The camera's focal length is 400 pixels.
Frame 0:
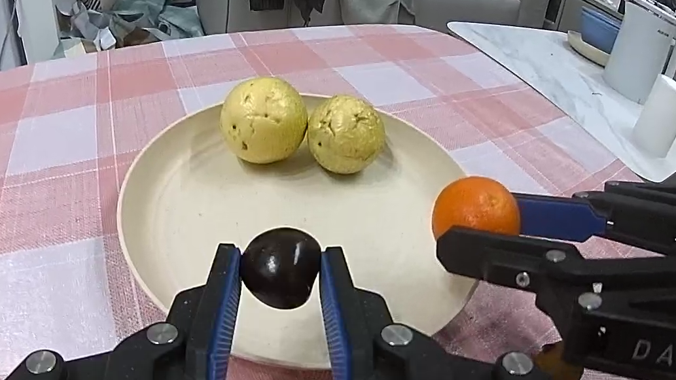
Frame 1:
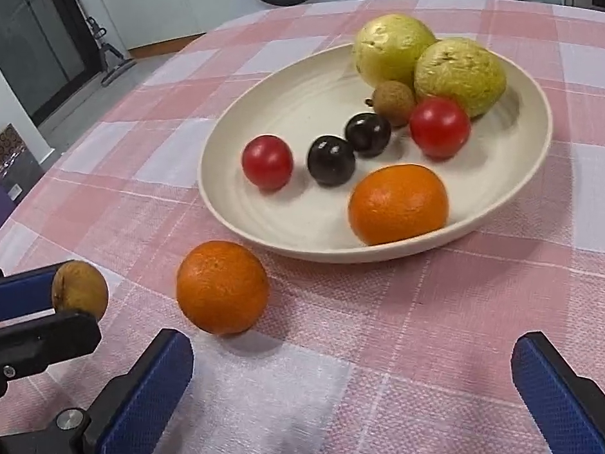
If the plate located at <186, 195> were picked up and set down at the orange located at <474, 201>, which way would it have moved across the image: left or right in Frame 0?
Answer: right
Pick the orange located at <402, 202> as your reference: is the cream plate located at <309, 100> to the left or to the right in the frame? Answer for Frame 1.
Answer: left
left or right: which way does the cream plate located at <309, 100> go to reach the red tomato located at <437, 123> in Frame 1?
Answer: right
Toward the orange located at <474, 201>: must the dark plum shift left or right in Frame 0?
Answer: right
